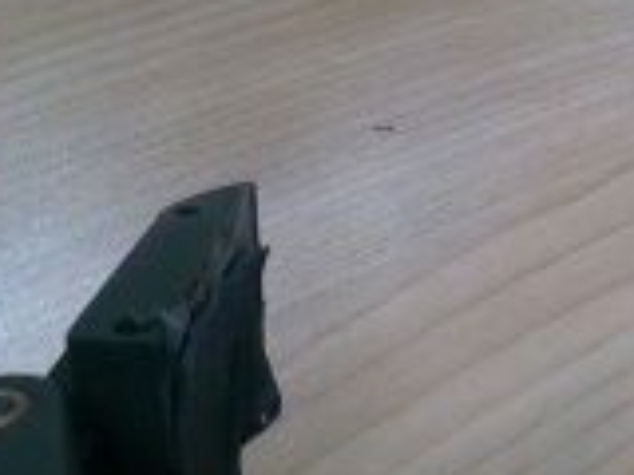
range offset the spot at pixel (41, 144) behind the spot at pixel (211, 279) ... 0.058 m
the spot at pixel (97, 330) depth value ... 0.074 m
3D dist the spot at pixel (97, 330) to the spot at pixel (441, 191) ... 0.091 m
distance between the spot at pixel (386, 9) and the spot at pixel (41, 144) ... 0.066 m
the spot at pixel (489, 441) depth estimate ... 0.143 m
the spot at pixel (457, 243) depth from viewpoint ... 0.152 m
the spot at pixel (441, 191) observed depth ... 0.154 m
